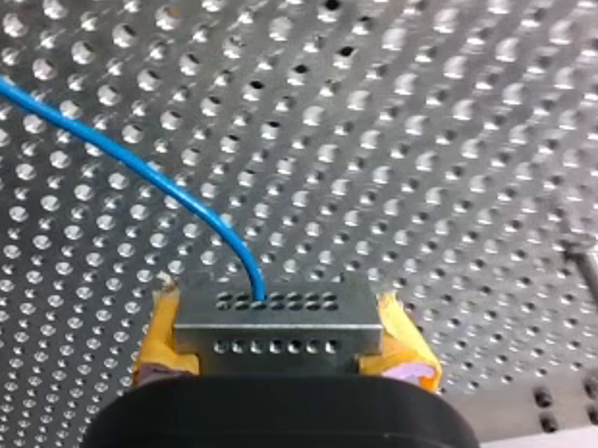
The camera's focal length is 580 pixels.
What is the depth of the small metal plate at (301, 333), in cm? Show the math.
Physical span: about 3.9 cm
Edge pixels: (176, 328), (380, 325)
Span in pixels = sqrt((380 - 176)^2 + (328 - 325)^2) = 204 px
Depth = focal length * physical span / span in pixels = 580 * 3.9 / 204 = 11.1 cm
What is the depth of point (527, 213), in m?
0.277
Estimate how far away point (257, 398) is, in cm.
8.3
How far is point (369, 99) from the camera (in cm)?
24.6
